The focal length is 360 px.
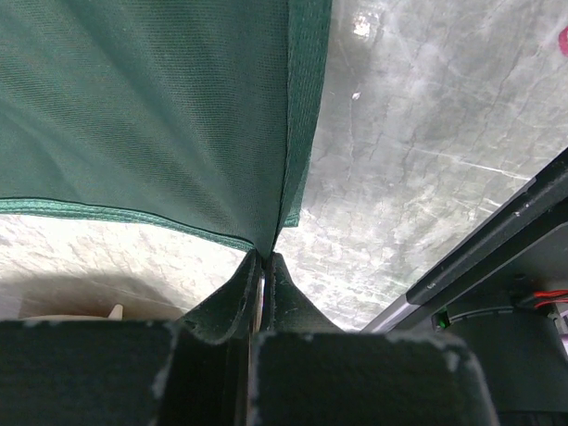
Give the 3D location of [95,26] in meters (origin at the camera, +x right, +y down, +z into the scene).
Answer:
(-0.054, -0.054, 0.104)

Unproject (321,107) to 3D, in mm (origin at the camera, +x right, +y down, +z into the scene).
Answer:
(13, -35, 122)

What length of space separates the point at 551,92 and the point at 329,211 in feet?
0.300

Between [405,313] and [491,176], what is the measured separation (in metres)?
0.137

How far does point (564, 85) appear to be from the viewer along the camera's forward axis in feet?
0.362

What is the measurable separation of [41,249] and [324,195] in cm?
17.3

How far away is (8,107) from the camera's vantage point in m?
0.129

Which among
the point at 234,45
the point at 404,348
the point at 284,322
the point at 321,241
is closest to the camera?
the point at 404,348

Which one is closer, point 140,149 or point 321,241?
point 140,149

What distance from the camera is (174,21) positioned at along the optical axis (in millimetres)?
101

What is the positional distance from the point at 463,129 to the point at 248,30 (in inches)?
3.14

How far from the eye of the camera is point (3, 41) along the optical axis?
0.358 ft

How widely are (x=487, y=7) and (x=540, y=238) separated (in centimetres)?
11.2

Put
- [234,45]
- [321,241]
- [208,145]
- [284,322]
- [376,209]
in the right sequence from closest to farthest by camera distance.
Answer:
[284,322], [234,45], [208,145], [376,209], [321,241]

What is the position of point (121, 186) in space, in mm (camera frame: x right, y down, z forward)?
(-73, -12, 163)

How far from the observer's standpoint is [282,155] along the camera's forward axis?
0.445ft

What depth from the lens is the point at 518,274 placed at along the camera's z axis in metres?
0.188

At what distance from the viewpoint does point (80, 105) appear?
0.127 meters

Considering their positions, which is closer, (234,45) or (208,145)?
(234,45)

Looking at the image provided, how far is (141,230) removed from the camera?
0.621ft

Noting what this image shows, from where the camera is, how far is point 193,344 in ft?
0.134

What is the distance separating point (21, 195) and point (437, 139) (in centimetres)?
18.6

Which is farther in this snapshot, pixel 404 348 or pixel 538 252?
pixel 538 252
